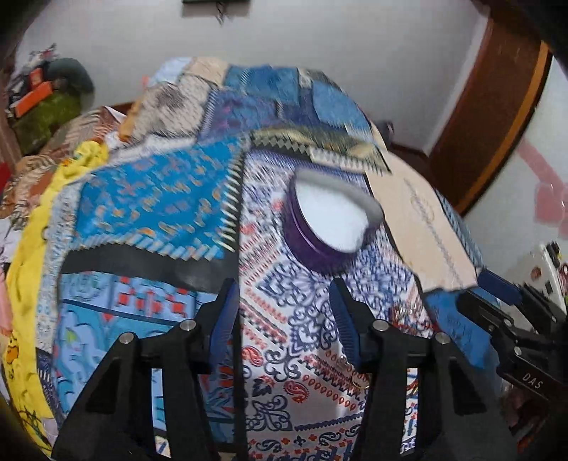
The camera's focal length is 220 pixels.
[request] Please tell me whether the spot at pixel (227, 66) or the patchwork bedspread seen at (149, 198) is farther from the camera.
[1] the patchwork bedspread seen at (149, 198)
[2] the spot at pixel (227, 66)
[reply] 2
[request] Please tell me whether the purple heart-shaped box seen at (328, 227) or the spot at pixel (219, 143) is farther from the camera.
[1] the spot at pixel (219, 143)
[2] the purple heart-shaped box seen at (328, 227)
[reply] 1
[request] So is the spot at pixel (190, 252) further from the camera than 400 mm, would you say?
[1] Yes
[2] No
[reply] 2
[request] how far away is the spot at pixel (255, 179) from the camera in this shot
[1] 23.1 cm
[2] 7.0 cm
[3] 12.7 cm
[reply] 1
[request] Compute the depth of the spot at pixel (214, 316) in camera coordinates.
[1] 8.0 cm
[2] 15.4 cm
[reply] 1
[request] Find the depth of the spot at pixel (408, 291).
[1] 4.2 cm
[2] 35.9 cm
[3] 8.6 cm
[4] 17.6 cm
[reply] 4
